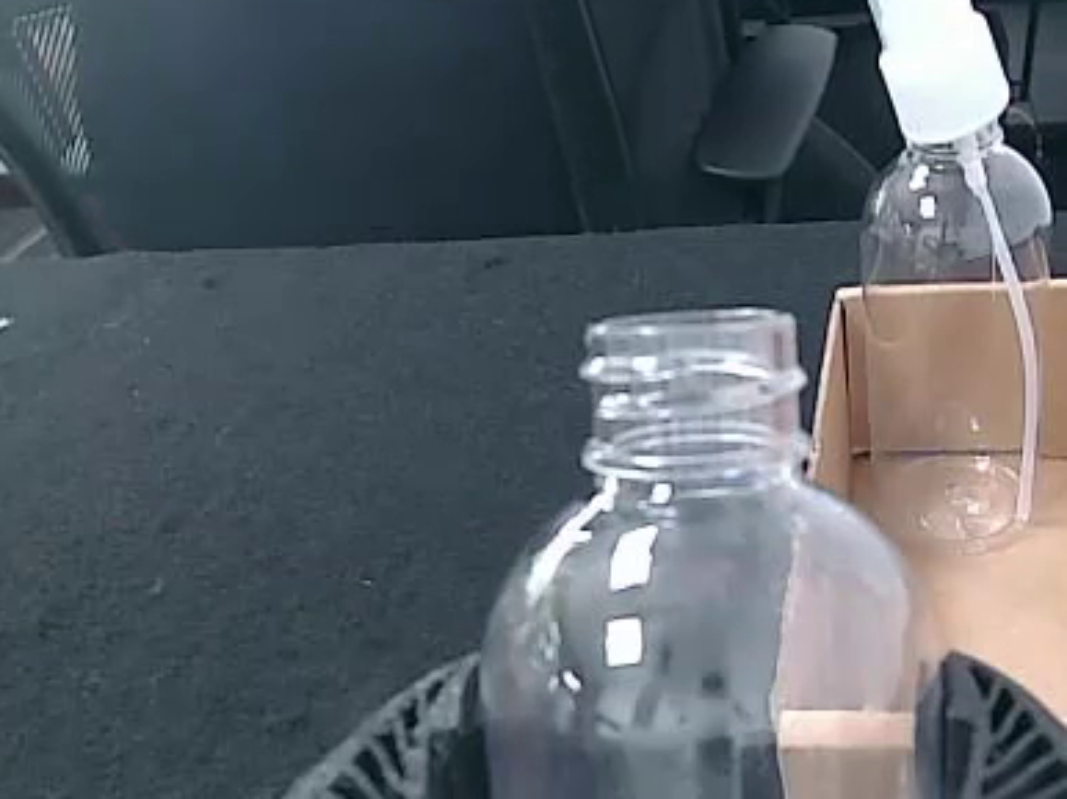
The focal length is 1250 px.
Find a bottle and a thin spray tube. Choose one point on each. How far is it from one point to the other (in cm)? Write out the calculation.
Bottle: at (960, 205), depth ≈ 27.6 cm
Thin spray tube: at (966, 145), depth ≈ 27.0 cm
Offset in the image plane ≈ 1.2 cm
Depth offset = 27.6 - 27.0 = 0.6 cm
Distance = √(offset in the image plane² + depth offset²) = √(1.2² + 0.6²) = 1.3 cm
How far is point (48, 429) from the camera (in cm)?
45.1
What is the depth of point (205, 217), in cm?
83.5
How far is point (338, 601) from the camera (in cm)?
34.6
